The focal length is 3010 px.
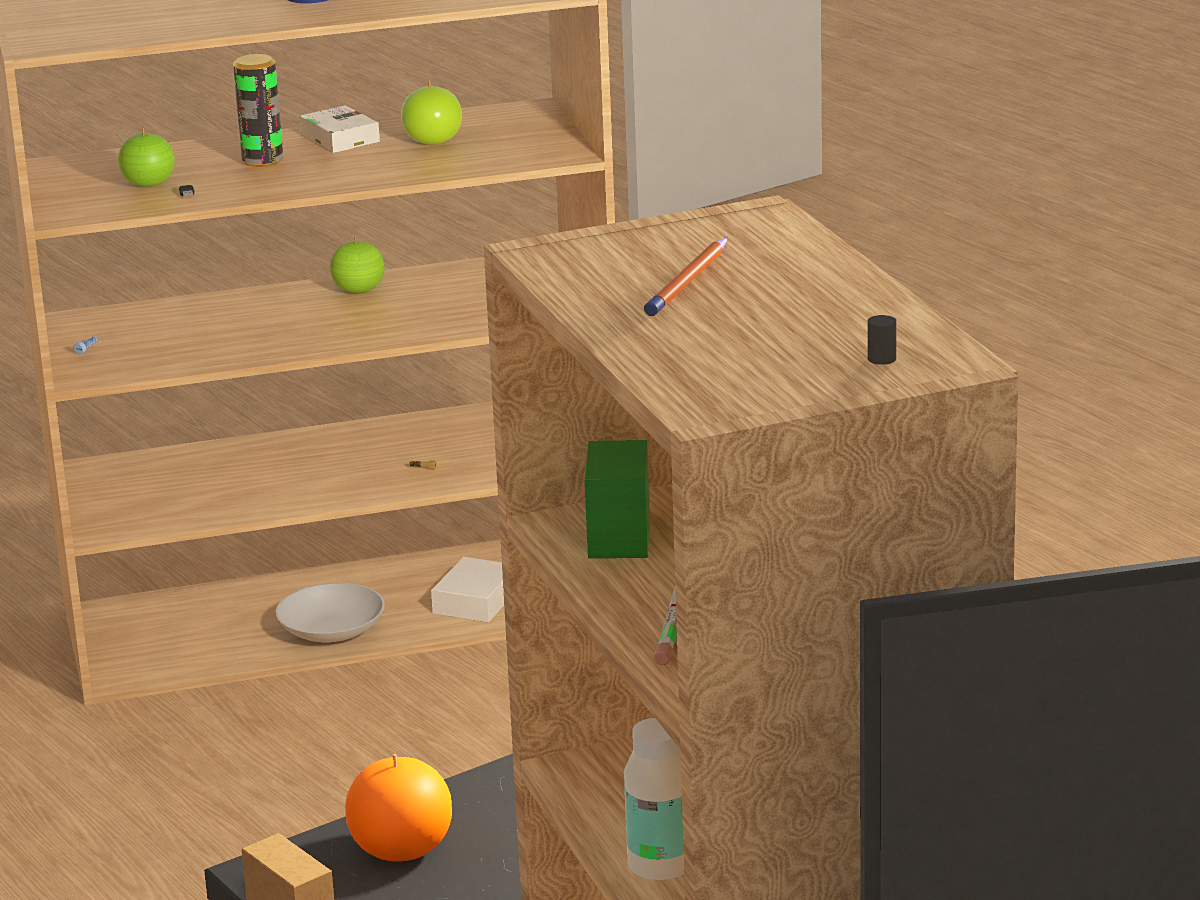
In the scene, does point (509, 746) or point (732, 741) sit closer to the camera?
point (732, 741)

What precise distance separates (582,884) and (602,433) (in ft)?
1.12

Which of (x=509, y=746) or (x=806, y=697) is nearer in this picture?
(x=806, y=697)

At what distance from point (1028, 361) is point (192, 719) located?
63.12 inches

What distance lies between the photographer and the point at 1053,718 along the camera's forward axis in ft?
5.29

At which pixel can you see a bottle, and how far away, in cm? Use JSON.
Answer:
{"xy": [654, 804], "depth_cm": 187.7}

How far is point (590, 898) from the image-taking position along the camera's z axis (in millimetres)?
2106

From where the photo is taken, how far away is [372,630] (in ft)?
13.19

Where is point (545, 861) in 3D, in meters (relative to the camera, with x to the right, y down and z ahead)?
(-0.038, 0.284, 2.080)

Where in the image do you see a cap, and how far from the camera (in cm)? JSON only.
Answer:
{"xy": [882, 339], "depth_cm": 169.6}

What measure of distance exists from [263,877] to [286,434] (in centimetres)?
191.2

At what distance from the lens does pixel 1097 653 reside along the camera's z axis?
5.252ft

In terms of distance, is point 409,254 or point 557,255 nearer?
point 557,255

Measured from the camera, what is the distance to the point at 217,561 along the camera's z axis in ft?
13.94

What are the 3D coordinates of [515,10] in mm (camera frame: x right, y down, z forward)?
(-103, -534, 3658)

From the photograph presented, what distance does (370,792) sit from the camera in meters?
2.27

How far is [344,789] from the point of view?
3.67 meters

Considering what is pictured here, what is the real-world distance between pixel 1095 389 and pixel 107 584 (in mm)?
1560

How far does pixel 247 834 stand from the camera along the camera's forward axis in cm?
358.5
